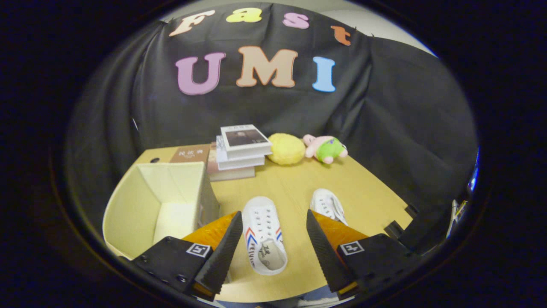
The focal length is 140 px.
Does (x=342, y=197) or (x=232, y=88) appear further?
(x=232, y=88)

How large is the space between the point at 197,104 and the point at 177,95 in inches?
6.75

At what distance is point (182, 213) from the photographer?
30.0cm

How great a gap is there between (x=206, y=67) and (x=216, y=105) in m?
0.318

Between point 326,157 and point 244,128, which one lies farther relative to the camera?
point 244,128

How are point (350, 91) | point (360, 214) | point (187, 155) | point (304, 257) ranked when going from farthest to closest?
1. point (350, 91)
2. point (187, 155)
3. point (360, 214)
4. point (304, 257)

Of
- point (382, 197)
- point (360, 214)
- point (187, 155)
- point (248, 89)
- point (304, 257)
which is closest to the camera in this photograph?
point (304, 257)

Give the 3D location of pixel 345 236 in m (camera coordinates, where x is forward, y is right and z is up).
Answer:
(0.083, 0.053, -0.069)

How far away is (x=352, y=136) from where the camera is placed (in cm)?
117.3

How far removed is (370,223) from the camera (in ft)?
1.062

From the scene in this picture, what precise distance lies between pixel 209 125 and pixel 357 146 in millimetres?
1246

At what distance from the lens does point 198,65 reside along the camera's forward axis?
567 millimetres

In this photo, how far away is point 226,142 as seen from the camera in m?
0.506

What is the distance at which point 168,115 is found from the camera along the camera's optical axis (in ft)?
2.237

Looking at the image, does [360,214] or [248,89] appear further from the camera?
[248,89]

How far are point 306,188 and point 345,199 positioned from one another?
0.151 m

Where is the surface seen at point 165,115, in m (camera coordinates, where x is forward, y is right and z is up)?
(0.673, -0.750, 0.338)

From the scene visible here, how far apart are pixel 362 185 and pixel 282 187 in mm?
343

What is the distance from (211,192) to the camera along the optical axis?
0.302 meters

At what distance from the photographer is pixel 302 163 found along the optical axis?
62.6 centimetres

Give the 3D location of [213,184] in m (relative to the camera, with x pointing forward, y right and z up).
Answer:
(0.453, -0.226, -0.102)

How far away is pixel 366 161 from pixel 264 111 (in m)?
0.995

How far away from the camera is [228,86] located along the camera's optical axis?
0.727 metres
